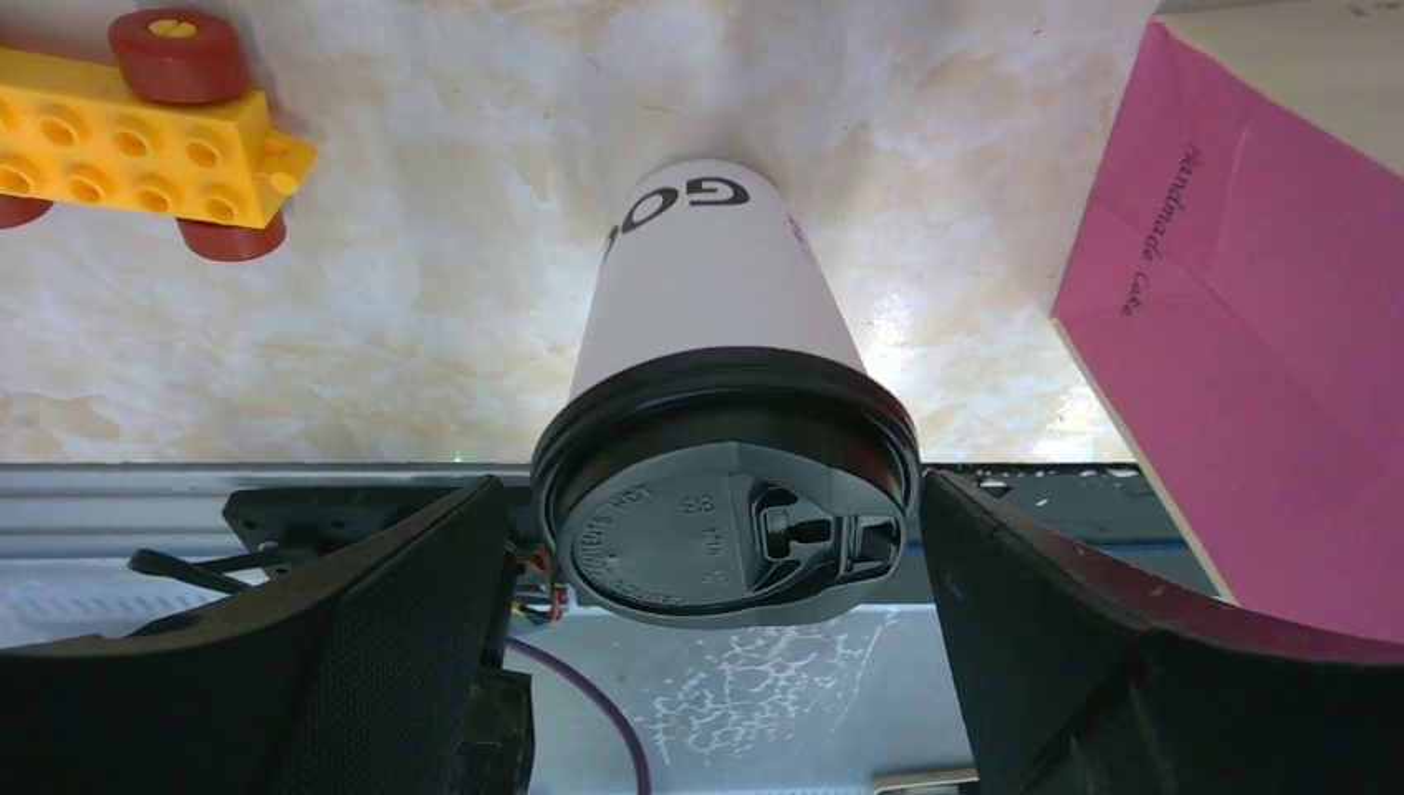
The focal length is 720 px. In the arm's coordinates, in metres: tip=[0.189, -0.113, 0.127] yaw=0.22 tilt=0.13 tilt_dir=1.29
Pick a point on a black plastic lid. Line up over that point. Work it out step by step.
Black plastic lid: pixel (726, 527)
Going straight down, the gripper lands at: (713, 490)
Offset right in the picture ≈ 0.003 m
Offset up in the picture ≈ -0.013 m
Picture right, in the arm's axes = (cos(yaw), sin(yaw)) = (cos(0.22), sin(0.22)) = (0.976, 0.218)
Picture up, in the arm's axes = (-sin(yaw), cos(yaw)) = (-0.218, 0.976)
Move = offset right × picture right + offset up × picture up = 0.003 × (0.976, 0.218) + (-0.013) × (-0.218, 0.976) = (0.006, -0.012) m
New position = tip + move = (0.189, -0.113) + (0.006, -0.012) = (0.195, -0.125) m
Distance to move = √(0.006² + (-0.012)²) = 0.013 m
Lined up to begin with (within 0.02 m)? 0.013 < 0.02, so yes
